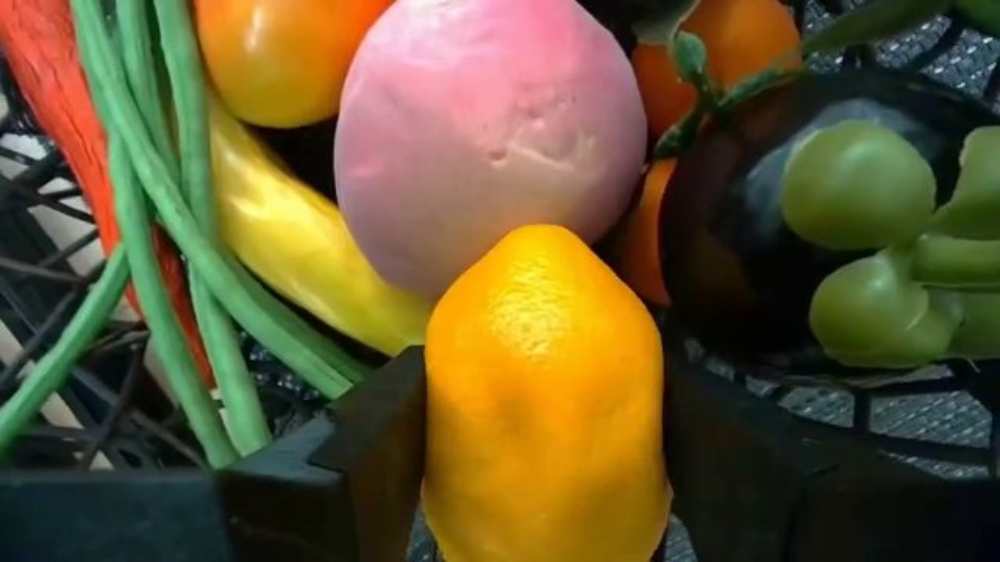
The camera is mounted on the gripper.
### Along the tool's pointing axis, how far past the tip is the pink fruit near [485, 133]?
A. 75 mm
B. 34 mm
C. 16 mm
C. 16 mm

### Is the pink fruit near [485, 133] positioned to the left or right of the gripper in this frame?
A. right
B. left
B. left

### Distance of the yellow-orange lemon-like fruit near [544, 391] from the lens?
A. 49 mm
B. 84 mm
B. 84 mm

### on the wrist cam picture how far up or down is the pink fruit near [485, 133] from where the fingers aim
A. down: 49 mm
B. up: 49 mm
B. up: 49 mm

